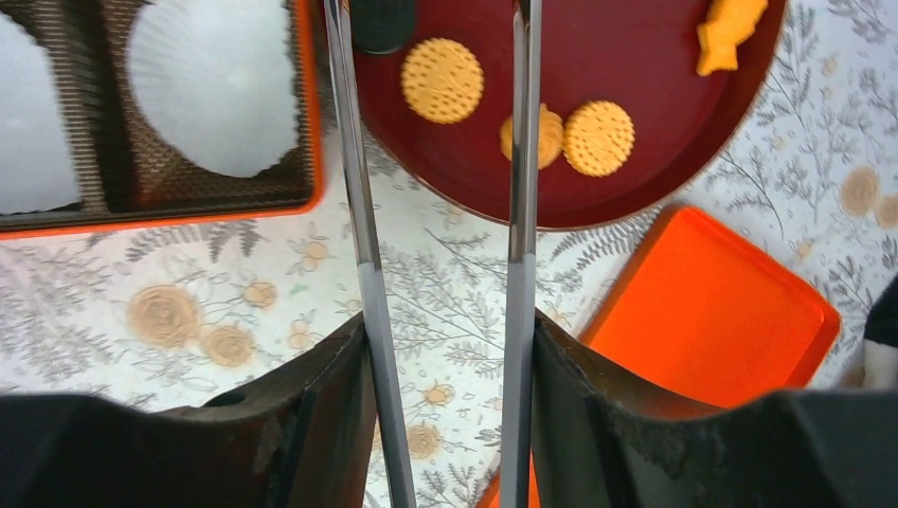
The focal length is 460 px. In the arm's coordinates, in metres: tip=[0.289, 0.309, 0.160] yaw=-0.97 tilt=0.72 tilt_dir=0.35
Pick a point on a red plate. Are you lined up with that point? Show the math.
Red plate: pixel (618, 42)
Spot straight below the gripper: (402, 244)
Offset right in the image ~ 0.146 m
Offset up in the image ~ 0.129 m
Image right, in the arm's axes = (cos(yaw), sin(yaw)) = (cos(-0.97), sin(-0.97)) = (0.565, -0.825)
Image up, in the arm's axes = (-sin(yaw), cos(yaw)) = (0.825, 0.565)
Move = offset right * image right + offset up * image up = 0.146 * (0.565, -0.825) + 0.129 * (0.825, 0.565) = (0.189, -0.048) m
New position = tip + move = (0.289, 0.309) + (0.189, -0.048) = (0.478, 0.261) m
Length of the move = sqrt(0.189**2 + (-0.048)**2) = 0.195 m
Lined up (within 0.02 m)? 0.195 >= 0.02, so no
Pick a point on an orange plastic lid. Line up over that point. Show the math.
Orange plastic lid: pixel (712, 323)
Spot straight below the gripper: (402, 244)
Offset right in the image ~ 0.247 m
Offset up in the image ~ -0.075 m
Image right, in the arm's axes = (cos(yaw), sin(yaw)) = (cos(-0.97), sin(-0.97)) = (0.565, -0.825)
Image up, in the arm's axes = (-sin(yaw), cos(yaw)) = (0.825, 0.565)
Move = offset right * image right + offset up * image up = 0.247 * (0.565, -0.825) + (-0.075) * (0.825, 0.565) = (0.078, -0.246) m
New position = tip + move = (0.289, 0.309) + (0.078, -0.246) = (0.367, 0.063) m
Length of the move = sqrt(0.078**2 + (-0.246)**2) = 0.258 m
Already lined up (within 0.02 m)? 0.258 >= 0.02, so no
